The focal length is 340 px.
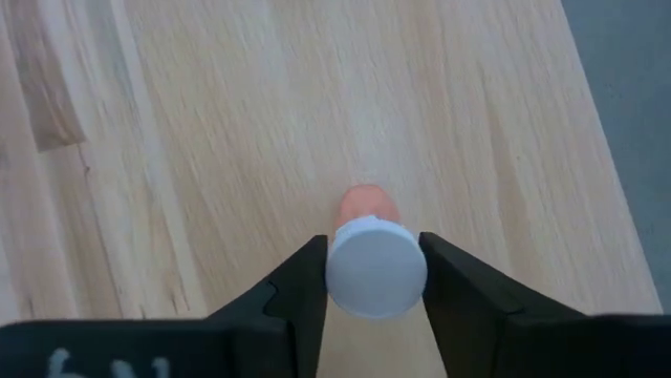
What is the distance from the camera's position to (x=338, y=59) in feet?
0.50

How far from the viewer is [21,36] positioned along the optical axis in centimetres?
29.1

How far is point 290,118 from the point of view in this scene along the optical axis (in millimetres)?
150

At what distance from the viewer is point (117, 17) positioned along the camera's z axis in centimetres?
29.7

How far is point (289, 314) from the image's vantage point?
60mm

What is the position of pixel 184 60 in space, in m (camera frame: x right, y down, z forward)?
(-0.069, -0.057, 0.149)

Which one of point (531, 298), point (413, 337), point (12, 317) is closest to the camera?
point (531, 298)

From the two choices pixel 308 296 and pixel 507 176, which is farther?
pixel 507 176

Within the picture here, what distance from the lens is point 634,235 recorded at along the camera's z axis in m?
0.15

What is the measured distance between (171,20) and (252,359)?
15.8 cm

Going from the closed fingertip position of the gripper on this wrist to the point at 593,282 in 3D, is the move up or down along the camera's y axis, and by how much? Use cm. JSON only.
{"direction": "down", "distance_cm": 2.3}

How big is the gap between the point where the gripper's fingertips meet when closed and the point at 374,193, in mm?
40

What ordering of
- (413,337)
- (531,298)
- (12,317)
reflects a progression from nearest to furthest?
(531,298), (413,337), (12,317)

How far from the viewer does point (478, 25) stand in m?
0.16

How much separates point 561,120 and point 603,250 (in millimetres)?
62

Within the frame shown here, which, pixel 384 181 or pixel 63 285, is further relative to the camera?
pixel 63 285

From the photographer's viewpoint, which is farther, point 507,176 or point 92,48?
point 92,48

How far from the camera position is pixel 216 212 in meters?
0.15

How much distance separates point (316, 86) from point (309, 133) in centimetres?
2.1

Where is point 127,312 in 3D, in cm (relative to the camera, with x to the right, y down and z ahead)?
(-17.8, 10.1, 28.2)

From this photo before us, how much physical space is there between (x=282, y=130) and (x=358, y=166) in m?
0.04

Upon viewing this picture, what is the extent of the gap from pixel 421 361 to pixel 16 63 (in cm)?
39.0

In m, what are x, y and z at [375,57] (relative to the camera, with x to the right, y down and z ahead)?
(0.016, -0.060, 0.154)

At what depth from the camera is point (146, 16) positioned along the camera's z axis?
14.9 centimetres

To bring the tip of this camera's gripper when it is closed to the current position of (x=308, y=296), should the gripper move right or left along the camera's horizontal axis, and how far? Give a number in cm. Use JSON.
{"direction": "left", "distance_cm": 1.7}

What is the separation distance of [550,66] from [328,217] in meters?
0.12

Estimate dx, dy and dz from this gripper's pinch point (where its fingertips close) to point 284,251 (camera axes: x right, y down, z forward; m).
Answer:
(-0.034, 0.007, 0.037)
